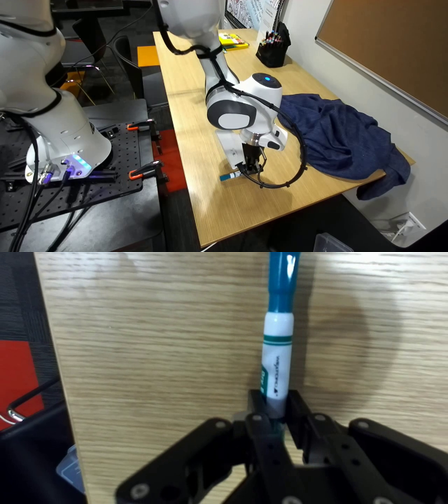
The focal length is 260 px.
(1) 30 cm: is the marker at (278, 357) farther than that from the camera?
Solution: nope
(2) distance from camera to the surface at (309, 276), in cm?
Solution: Its depth is about 15.6 cm.
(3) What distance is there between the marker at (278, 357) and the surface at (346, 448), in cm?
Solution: Estimated: 6.7 cm.
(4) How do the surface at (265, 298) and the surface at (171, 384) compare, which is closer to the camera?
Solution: The surface at (265, 298) is closest.
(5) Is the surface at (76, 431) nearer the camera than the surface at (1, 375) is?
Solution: yep
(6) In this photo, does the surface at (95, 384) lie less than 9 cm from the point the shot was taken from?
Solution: nope
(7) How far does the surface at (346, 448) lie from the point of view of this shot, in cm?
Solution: About 9.6 cm.
